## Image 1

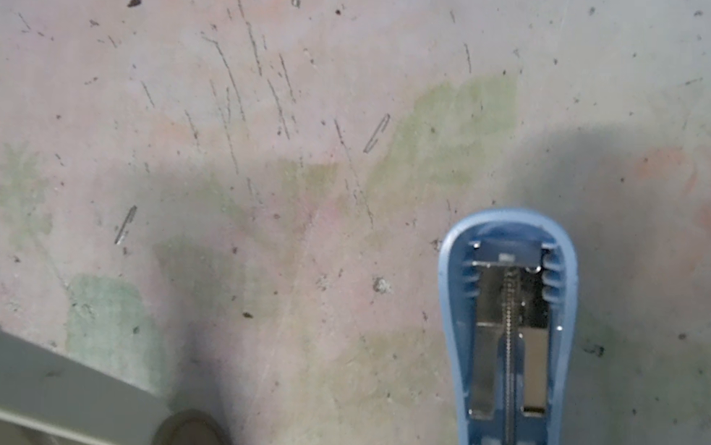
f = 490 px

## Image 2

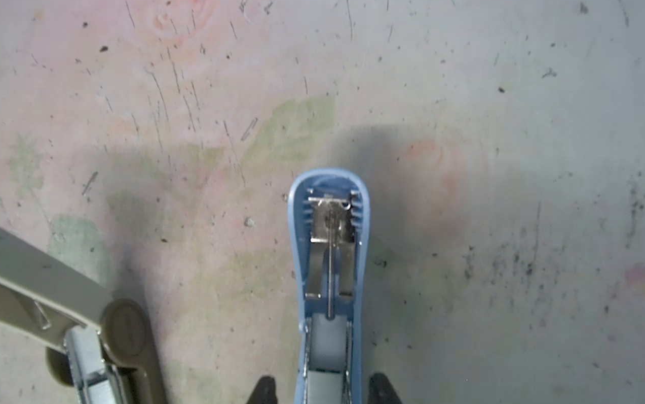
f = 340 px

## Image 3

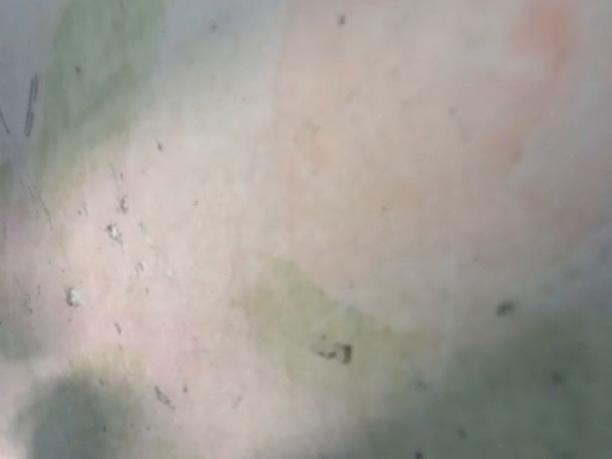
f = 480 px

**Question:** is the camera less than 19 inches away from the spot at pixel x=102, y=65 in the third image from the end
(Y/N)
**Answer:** Y

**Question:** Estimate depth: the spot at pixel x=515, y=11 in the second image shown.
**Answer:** roughly 6.1 inches

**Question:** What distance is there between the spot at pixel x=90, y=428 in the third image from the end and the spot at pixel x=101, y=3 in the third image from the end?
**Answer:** roughly 5.3 inches

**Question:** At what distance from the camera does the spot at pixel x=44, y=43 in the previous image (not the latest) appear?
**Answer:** roughly 7.5 inches

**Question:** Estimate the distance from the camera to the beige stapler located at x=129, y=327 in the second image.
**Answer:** roughly 5.6 inches

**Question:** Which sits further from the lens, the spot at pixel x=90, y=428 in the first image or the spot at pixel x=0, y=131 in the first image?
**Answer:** the spot at pixel x=0, y=131 in the first image

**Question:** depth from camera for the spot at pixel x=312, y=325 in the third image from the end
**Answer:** roughly 5.8 inches

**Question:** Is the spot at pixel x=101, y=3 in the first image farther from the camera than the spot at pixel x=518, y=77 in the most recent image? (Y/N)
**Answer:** Y

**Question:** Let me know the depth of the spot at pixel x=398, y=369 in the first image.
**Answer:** roughly 5.3 inches

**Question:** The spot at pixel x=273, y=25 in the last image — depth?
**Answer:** roughly 3.1 inches

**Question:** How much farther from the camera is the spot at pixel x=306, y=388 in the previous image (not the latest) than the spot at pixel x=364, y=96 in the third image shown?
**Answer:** 1.9 inches

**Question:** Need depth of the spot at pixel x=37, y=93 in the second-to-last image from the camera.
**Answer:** roughly 7.3 inches

